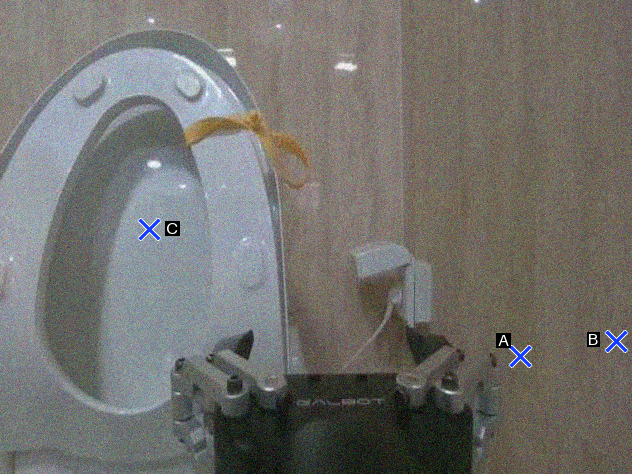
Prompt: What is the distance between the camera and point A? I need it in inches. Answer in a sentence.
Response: It's about 17.5 in away.

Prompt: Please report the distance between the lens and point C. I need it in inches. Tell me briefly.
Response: Roughly 17.3 in.

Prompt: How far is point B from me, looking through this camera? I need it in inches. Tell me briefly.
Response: Depth: 12.2 in.

